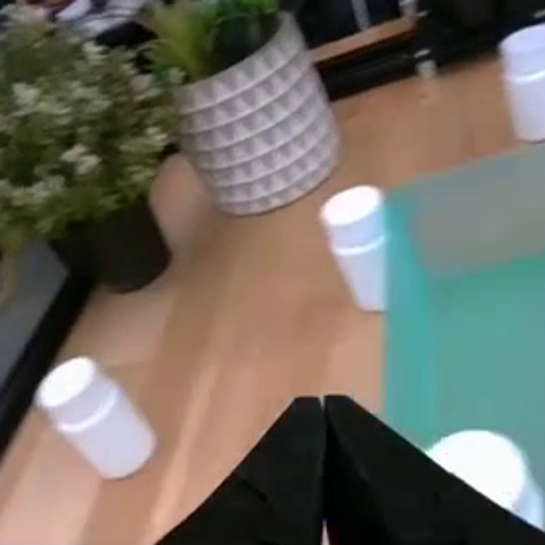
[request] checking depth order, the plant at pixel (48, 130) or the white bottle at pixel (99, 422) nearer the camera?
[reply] white bottle
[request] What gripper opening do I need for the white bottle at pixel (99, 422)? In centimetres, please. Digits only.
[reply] 4.2
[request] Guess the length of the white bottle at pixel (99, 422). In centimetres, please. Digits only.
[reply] 7.8
